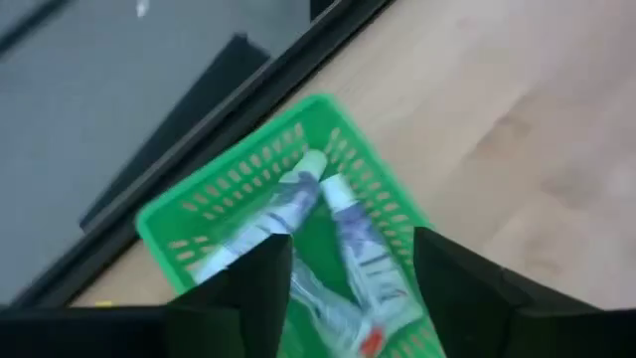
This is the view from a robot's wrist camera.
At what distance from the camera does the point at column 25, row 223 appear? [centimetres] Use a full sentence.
The estimated depth of the point at column 25, row 223 from the camera is 19.5 cm.
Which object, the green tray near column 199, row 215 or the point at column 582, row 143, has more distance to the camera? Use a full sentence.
Seen from the camera, of the green tray near column 199, row 215 and the point at column 582, row 143 the further one is the point at column 582, row 143.
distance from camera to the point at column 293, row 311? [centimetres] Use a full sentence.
From where the picture was taken, the point at column 293, row 311 is about 19.0 cm away.
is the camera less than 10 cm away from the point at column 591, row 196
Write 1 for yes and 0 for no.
0
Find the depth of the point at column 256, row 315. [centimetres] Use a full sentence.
From where the picture was taken, the point at column 256, row 315 is about 6.7 cm away.
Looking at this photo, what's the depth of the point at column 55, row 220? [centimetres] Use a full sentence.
In camera coordinates, the point at column 55, row 220 has a depth of 19.6 cm.
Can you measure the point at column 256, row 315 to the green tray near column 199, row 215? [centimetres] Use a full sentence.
The distance from the point at column 256, row 315 to the green tray near column 199, row 215 is 11.6 cm.
